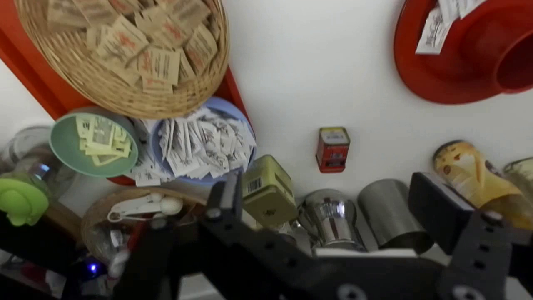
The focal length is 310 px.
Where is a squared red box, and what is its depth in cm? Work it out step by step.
Pixel: (333, 150)
Endpoints: (329, 173), (335, 126)
Size in pixels = √((335 − 329)² + (173 − 126)²) = 47 px
Real size ≈ 8.1 cm
Depth = focal length × real size / size in pixels = 310 × 8.1 / 47 = 53.4 cm
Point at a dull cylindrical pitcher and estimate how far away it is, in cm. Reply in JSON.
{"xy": [387, 213], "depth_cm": 56.7}
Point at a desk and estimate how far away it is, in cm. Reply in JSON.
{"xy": [291, 50], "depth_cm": 43.6}
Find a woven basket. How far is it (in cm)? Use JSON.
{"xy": [146, 106], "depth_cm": 44.3}
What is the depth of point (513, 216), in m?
0.432
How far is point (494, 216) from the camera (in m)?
0.117
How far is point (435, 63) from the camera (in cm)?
45.1
